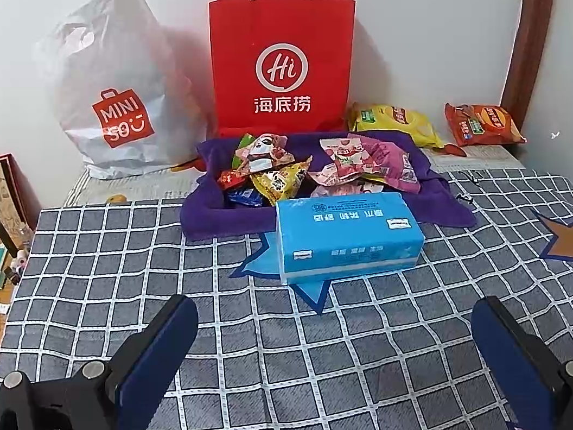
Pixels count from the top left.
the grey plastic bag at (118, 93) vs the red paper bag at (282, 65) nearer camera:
the grey plastic bag
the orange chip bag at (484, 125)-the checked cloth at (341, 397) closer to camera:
the checked cloth
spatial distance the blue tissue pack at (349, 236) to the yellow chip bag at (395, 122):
361mm
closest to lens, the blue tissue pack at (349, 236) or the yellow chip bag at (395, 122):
the blue tissue pack
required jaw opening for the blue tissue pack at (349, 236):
93mm
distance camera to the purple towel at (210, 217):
385mm
